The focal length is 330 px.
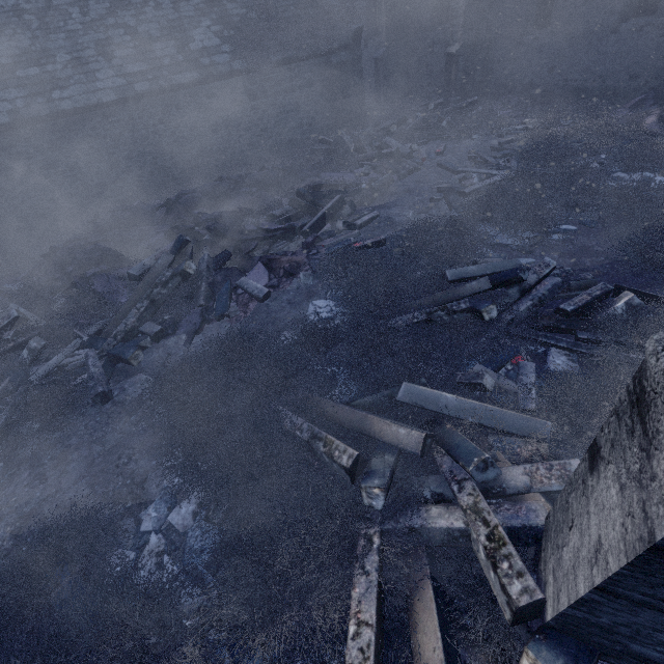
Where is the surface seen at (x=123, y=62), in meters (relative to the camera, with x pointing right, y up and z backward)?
(-6.06, 7.85, -9.68)

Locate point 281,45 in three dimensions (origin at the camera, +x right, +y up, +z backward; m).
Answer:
(-1.66, 9.44, -10.93)

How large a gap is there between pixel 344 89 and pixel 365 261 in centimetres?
1035

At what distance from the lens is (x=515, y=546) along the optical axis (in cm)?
230

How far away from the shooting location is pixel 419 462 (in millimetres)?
3062

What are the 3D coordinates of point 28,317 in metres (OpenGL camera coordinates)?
(-5.38, 0.25, -5.89)

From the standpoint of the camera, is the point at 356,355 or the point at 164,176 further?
the point at 164,176

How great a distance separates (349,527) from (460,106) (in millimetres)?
14668

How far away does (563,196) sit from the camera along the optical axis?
6316 mm

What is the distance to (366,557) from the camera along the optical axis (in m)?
2.43

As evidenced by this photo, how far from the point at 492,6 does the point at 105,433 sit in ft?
54.3

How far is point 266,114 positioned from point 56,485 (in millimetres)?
12376

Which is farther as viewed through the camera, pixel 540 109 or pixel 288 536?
pixel 540 109

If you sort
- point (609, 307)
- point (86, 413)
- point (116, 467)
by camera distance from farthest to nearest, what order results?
point (86, 413), point (609, 307), point (116, 467)

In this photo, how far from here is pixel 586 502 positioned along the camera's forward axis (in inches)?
61.1

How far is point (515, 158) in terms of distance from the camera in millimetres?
8320

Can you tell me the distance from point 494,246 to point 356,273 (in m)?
2.43

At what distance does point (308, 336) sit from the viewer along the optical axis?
456 centimetres

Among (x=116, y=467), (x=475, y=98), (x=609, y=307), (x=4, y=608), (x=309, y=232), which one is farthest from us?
(x=475, y=98)

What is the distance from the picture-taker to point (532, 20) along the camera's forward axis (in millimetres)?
10992

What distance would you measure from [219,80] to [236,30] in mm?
1604

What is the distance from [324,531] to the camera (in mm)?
2521
